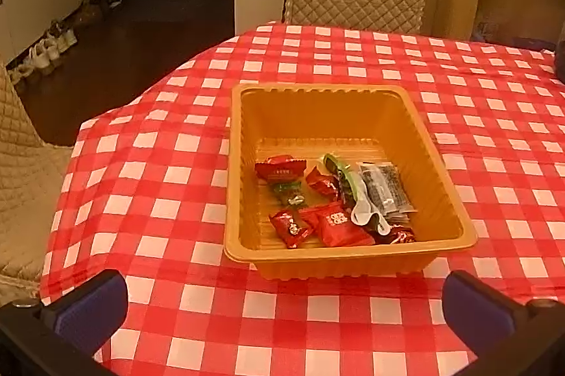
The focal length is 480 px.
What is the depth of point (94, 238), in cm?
46.1
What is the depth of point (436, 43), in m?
0.873
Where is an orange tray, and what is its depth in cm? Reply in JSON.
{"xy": [307, 122], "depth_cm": 59.1}
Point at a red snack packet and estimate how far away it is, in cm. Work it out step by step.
Position in the image: (278, 169)
Opposite edges: (255, 169), (304, 169)
Apparent size = 304 - 255 = 49 px
Physical size: about 5.0 cm
Depth = focal length * physical size / apparent size = 480 * 5.0 / 49 = 49.0 cm
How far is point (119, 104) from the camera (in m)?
2.066
